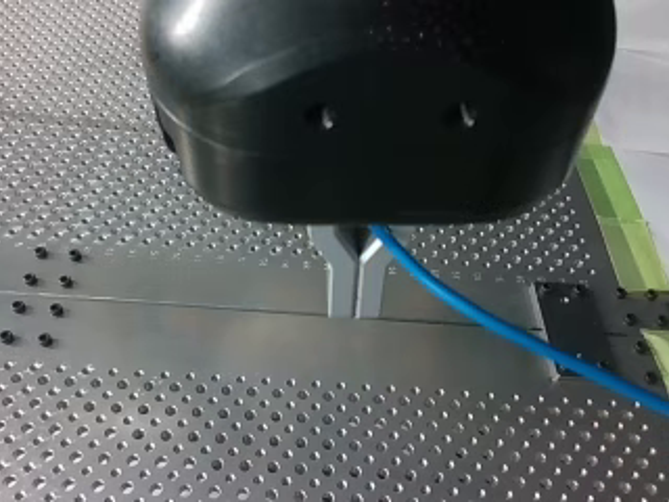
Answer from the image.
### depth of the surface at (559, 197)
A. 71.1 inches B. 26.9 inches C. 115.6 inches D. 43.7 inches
B.

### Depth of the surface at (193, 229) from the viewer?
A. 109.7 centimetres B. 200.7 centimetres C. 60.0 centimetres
C.

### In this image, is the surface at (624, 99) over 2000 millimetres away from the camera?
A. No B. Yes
A.

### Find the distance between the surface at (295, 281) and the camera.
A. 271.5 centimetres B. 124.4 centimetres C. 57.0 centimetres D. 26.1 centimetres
C.

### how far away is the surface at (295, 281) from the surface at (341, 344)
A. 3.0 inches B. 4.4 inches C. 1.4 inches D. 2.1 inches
A.

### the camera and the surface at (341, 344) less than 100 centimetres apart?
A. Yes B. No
A.

